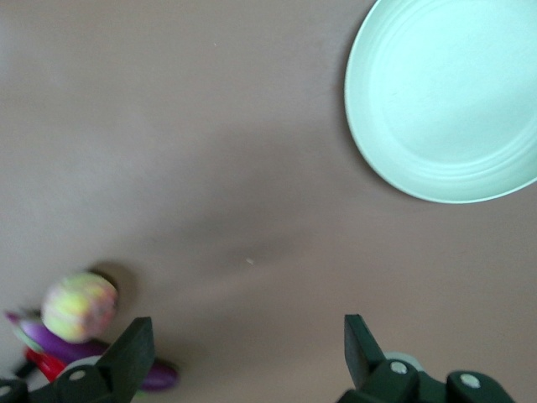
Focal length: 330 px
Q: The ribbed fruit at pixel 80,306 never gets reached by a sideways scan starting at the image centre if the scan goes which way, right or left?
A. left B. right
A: B
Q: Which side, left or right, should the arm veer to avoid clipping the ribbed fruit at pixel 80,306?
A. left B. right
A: B
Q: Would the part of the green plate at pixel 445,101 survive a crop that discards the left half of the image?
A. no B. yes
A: B
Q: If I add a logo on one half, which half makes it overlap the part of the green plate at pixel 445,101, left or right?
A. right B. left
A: A
